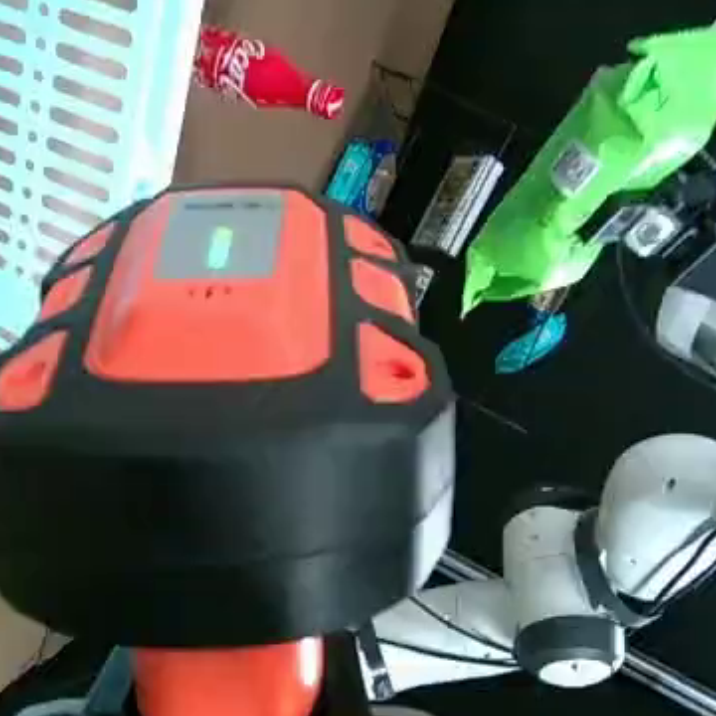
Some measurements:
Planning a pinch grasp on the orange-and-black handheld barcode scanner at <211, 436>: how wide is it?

64 millimetres

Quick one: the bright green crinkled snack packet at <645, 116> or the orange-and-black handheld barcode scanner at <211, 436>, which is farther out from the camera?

The bright green crinkled snack packet

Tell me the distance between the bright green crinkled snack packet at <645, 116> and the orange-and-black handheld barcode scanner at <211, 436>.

281 millimetres

